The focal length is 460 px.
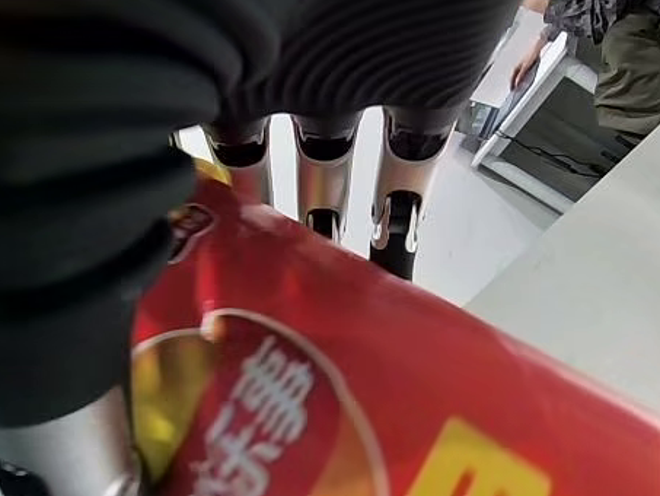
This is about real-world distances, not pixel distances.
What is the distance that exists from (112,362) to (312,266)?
4.7 centimetres

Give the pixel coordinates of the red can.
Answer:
[424,489]

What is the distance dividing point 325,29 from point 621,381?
0.951 feet

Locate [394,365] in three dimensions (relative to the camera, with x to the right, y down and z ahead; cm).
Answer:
(1.1, 2.1, 8.2)

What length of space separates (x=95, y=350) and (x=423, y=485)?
0.06 metres

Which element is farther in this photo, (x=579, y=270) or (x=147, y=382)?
(x=579, y=270)

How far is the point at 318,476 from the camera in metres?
0.07

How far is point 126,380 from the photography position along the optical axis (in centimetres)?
6.3

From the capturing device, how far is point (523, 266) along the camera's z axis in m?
0.54

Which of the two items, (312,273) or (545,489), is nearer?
(545,489)

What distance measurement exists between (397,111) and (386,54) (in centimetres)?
2.6

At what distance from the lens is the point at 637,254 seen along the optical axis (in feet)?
1.16

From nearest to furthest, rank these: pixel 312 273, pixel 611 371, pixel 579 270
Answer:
pixel 312 273 → pixel 611 371 → pixel 579 270

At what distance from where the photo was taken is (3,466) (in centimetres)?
5.8

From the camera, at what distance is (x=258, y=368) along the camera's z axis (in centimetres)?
8.1

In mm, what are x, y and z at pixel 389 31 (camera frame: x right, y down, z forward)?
(9, -32, 75)

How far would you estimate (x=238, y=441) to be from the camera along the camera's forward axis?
75mm

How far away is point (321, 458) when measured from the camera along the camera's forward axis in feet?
0.24
